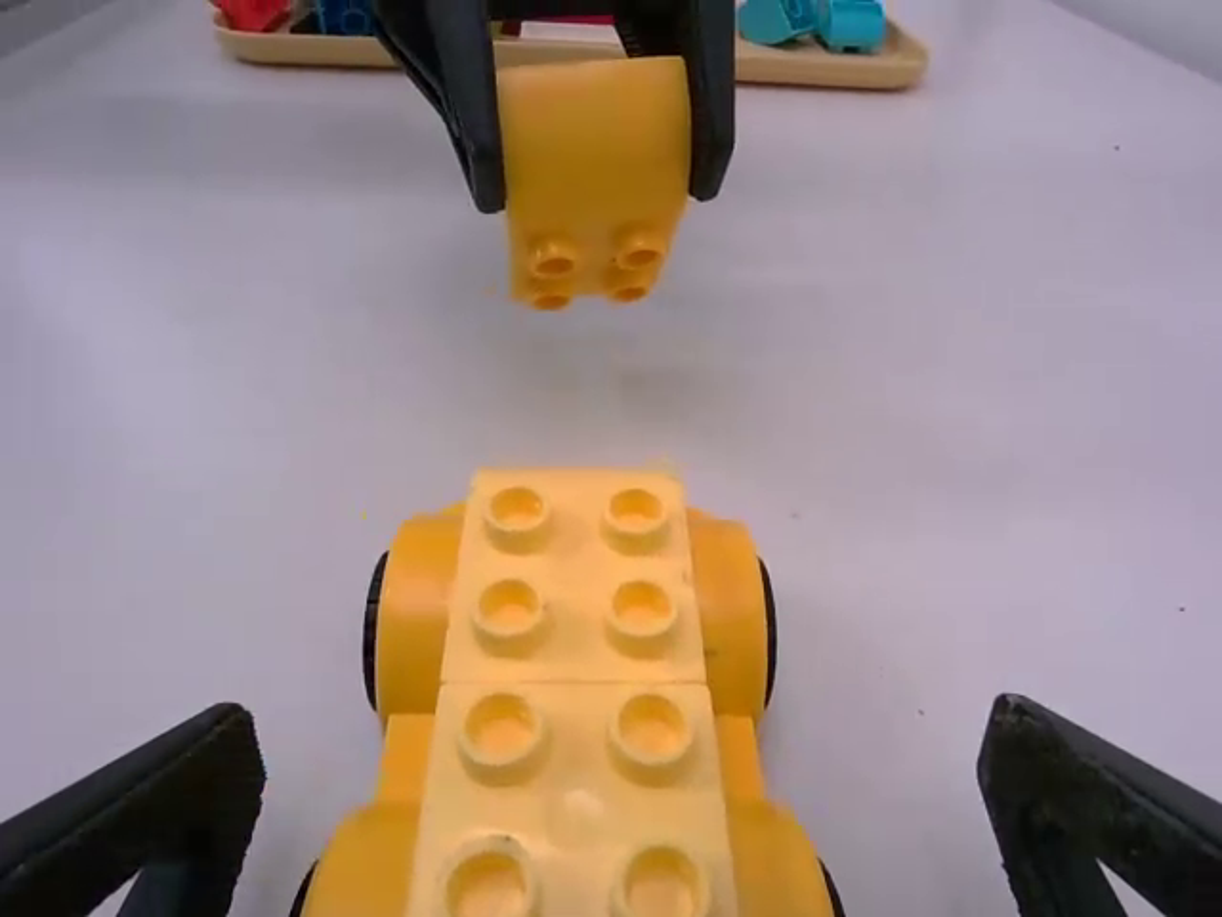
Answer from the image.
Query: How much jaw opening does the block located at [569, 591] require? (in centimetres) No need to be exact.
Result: 3
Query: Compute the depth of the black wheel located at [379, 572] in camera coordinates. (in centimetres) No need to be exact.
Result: 11
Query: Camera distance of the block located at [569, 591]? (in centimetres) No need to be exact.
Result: 10
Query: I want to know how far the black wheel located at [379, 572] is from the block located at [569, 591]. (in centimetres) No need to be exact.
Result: 3
